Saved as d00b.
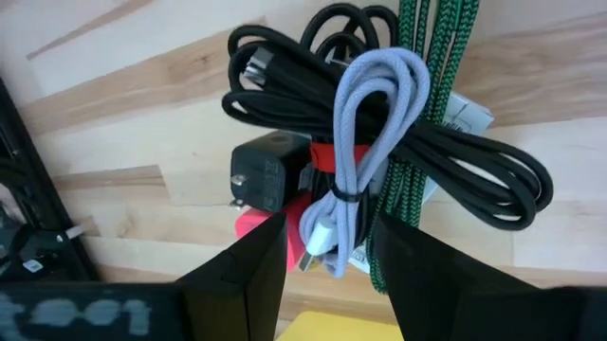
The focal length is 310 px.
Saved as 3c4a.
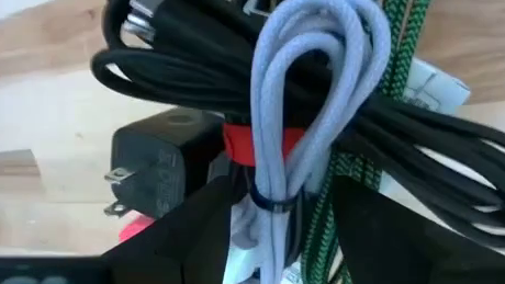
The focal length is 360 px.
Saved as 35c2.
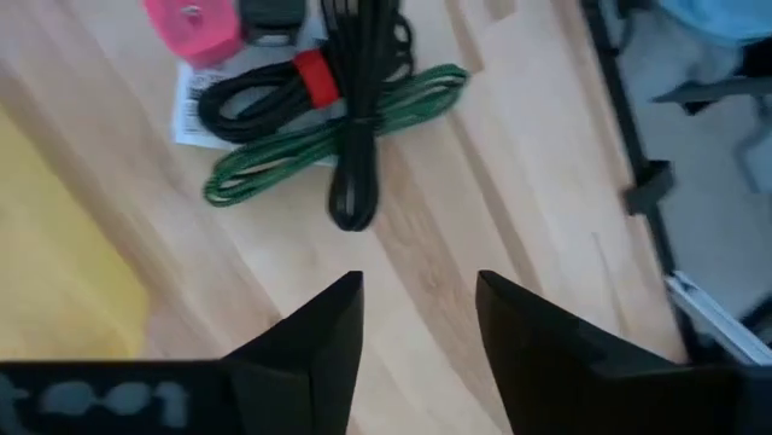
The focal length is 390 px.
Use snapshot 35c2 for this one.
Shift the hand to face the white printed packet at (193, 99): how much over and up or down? In the wrist camera view, aligning the jaws with the white printed packet at (193, 99) takes a move of 11.5 centimetres left and 4.5 centimetres up.
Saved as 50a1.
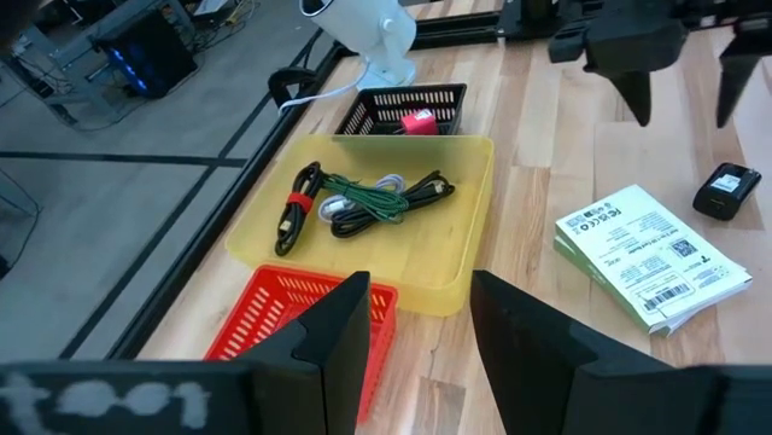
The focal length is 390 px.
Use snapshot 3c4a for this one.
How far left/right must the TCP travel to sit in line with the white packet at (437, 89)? The arm's lateral step to align the jaws with the white packet at (437, 89) is 5.1 centimetres right.
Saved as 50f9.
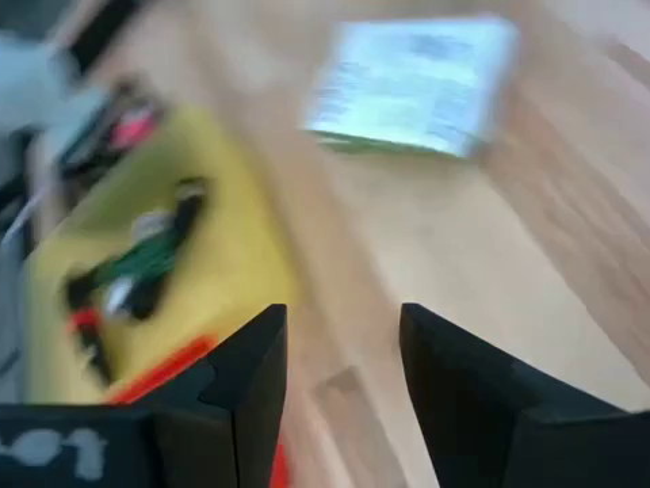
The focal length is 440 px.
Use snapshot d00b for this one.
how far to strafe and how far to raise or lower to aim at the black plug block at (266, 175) For the TCP to aim directly at the black plug block at (266, 175), the required in-plane correction is 2.9 centimetres left and 0.4 centimetres up.
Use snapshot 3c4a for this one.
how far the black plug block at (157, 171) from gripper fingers The straight-line distance between the gripper tips and the black plug block at (157, 171) is 4.4 centimetres.
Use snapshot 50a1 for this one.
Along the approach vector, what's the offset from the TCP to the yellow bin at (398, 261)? The axial distance from the jaws to the yellow bin at (398, 261) is 28.1 centimetres.
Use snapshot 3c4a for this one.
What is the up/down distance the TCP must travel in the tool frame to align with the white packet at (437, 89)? To line the gripper up with the white packet at (437, 89) in its own frame, it must move 2.8 centimetres up.
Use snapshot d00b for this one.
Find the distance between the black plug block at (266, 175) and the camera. Measured from the camera, the black plug block at (266, 175) is 14.8 centimetres away.
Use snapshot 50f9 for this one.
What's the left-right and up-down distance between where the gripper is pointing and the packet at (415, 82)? Getting the TCP in line with the packet at (415, 82) takes 5.7 centimetres right and 6.0 centimetres up.
